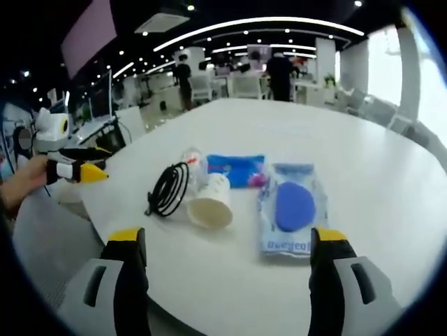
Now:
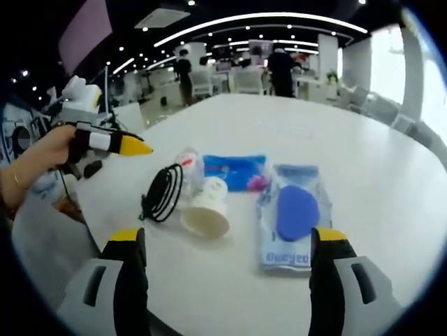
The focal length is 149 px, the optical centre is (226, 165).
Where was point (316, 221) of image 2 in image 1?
[313, 215]
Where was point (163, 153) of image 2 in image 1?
[166, 154]
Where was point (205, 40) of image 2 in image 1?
[204, 45]
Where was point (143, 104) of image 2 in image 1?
[143, 108]
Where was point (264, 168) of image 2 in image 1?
[263, 166]
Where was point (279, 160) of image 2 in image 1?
[277, 159]
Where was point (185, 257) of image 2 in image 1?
[190, 248]
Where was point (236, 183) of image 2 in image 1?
[237, 180]
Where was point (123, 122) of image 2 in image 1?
[125, 124]
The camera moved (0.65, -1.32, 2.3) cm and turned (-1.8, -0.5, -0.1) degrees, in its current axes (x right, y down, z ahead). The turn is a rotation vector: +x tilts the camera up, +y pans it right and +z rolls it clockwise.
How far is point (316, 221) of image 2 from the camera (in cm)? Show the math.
In image 1: (313, 215)
Lens distortion: too large to triangulate
Depth by eye ≈ 19.0 cm
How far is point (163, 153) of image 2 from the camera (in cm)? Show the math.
In image 1: (166, 154)
Lens distortion: too large to triangulate
Depth by eye ≈ 43.0 cm
